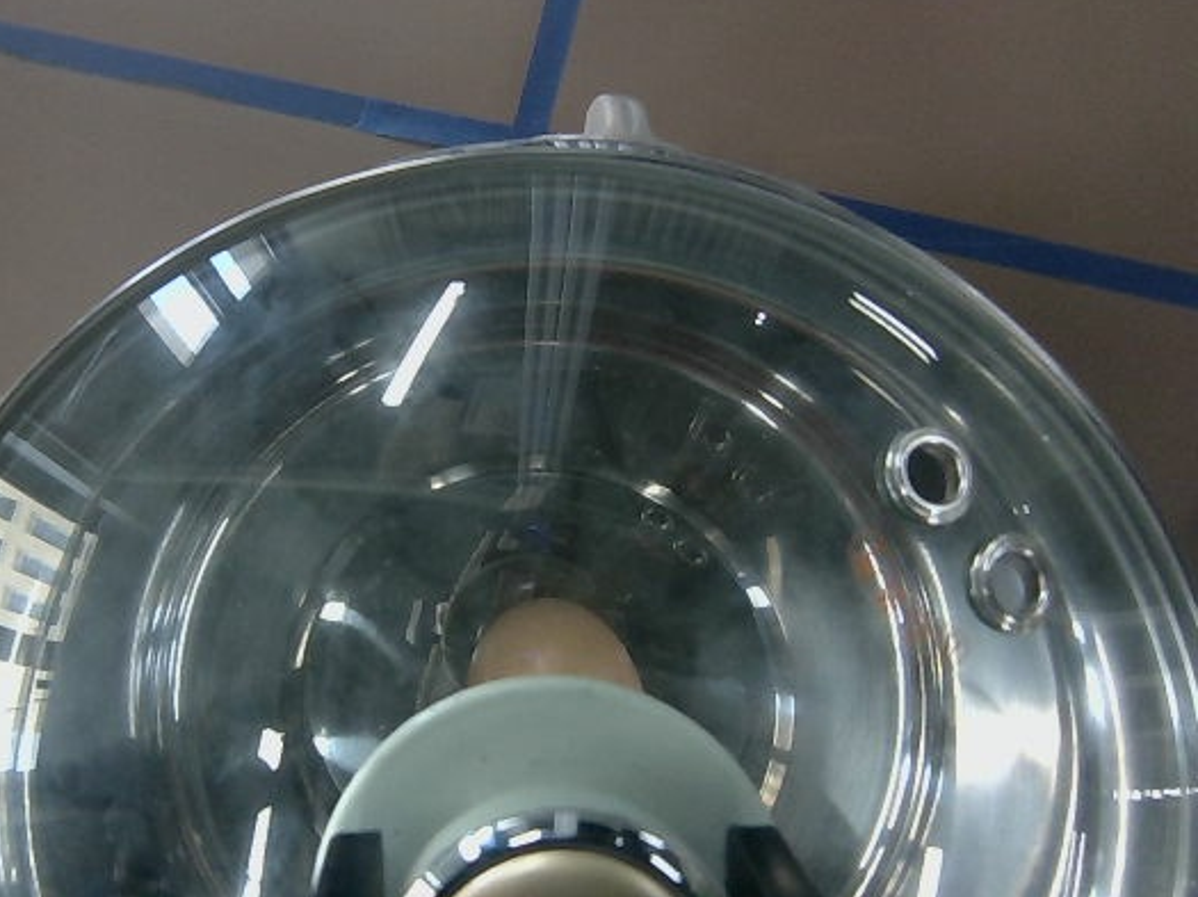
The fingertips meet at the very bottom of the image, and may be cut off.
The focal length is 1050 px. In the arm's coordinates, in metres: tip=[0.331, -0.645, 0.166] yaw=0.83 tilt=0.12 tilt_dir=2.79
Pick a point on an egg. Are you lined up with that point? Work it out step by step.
Egg: pixel (548, 642)
Where the gripper would land: (553, 887)
Error right in the picture ≈ 0.002 m
Error up in the picture ≈ 0.024 m
Picture right, in the arm's axes = (cos(yaw), sin(yaw)) = (cos(0.83), sin(0.83)) = (0.675, 0.738)
Picture up, in the arm's axes = (-sin(yaw), cos(yaw)) = (-0.738, 0.675)
Move = error right × picture right + error up × picture up = 0.002 × (0.675, 0.738) + 0.024 × (-0.738, 0.675) = (-0.016, 0.018) m
New position = tip + move = (0.331, -0.645) + (-0.016, 0.018) = (0.315, -0.627) m
Distance to move = √((-0.016)² + 0.018²) = 0.024 m
Lined up (within 0.02 m)? 0.024 ≥ 0.02, so no
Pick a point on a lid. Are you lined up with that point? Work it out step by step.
Lid: pixel (261, 544)
Where the gripper would land: (553, 887)
Error right in the picture ≈ -0.067 m
Error up in the picture ≈ 0.050 m
Picture right, in the arm's axes = (cos(yaw), sin(yaw)) = (cos(0.83), sin(0.83)) = (0.675, 0.738)
Picture up, in the arm's axes = (-sin(yaw), cos(yaw)) = (-0.738, 0.675)
Move = error right × picture right + error up × picture up = -0.067 × (0.675, 0.738) + 0.050 × (-0.738, 0.675) = (-0.082, -0.016) m
New position = tip + move = (0.331, -0.645) + (-0.082, -0.016) = (0.249, -0.661) m
Distance to move = √((-0.082)² + (-0.016)²) = 0.084 m
Lined up (within 0.02 m)? 0.084 ≥ 0.02, so no
